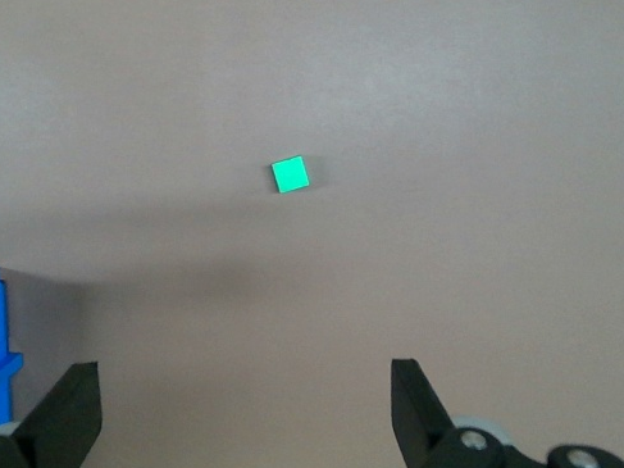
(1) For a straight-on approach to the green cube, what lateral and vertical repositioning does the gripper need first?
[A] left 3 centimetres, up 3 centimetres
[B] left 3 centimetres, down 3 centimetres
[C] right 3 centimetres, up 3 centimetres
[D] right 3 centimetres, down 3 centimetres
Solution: C
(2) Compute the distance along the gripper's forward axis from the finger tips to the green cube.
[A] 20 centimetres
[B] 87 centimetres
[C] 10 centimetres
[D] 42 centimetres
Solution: D
